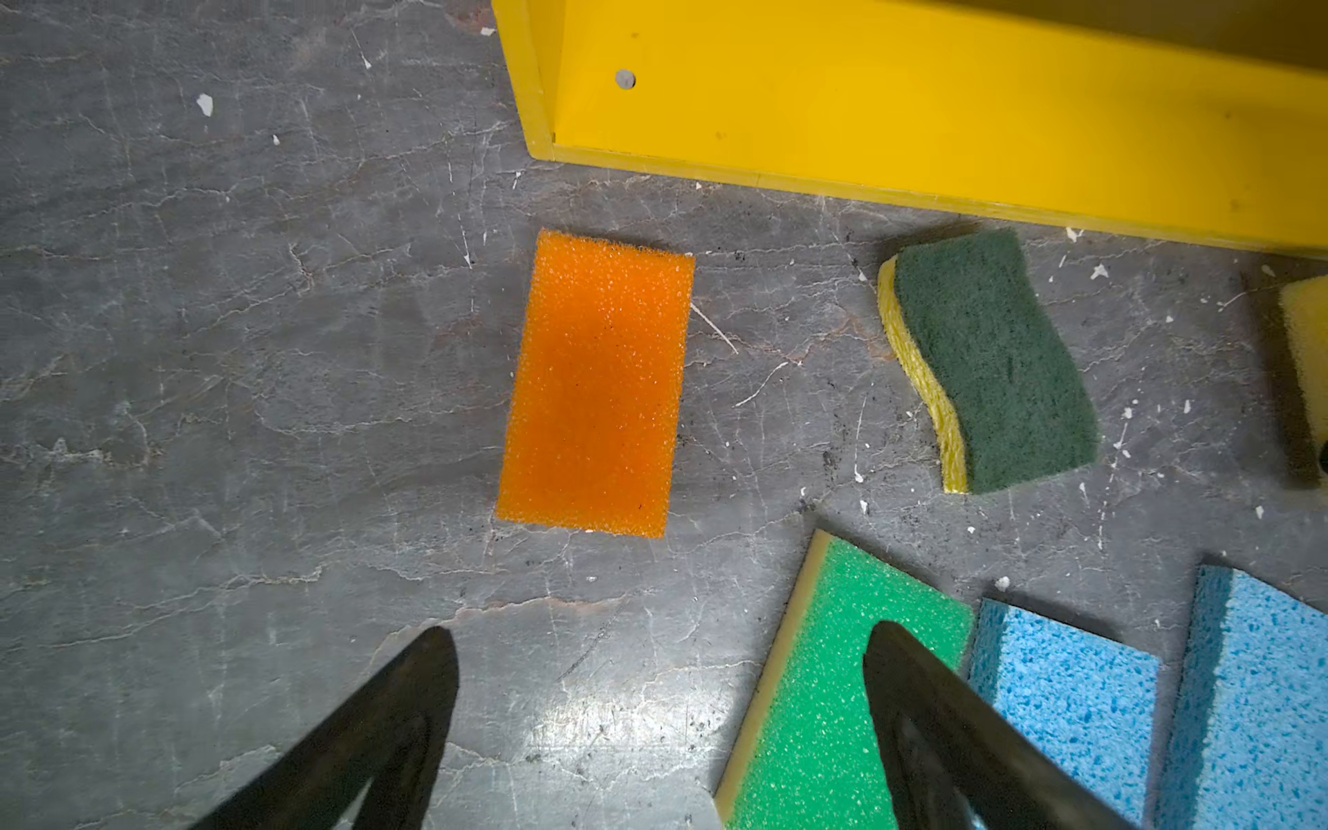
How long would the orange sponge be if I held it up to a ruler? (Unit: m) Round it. ~0.11 meters.
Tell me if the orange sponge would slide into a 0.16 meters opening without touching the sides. Yep.
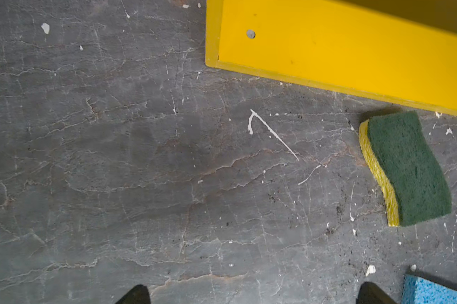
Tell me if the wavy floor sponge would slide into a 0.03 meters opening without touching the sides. Nope.
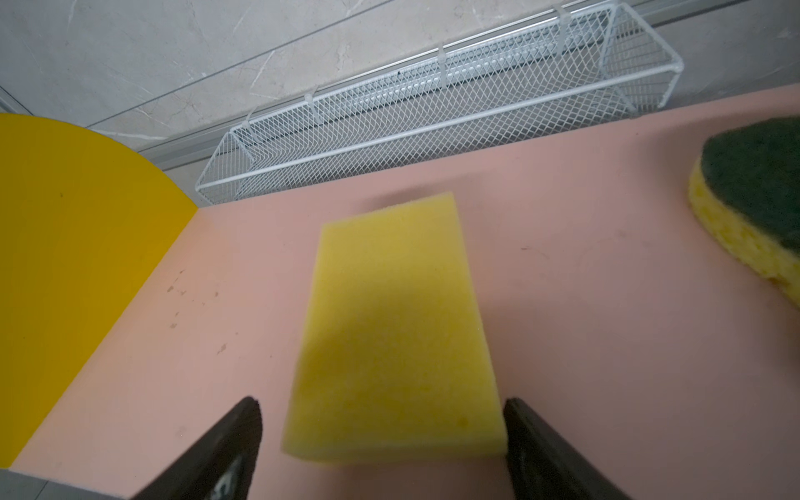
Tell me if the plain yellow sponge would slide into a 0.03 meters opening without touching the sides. Nope.
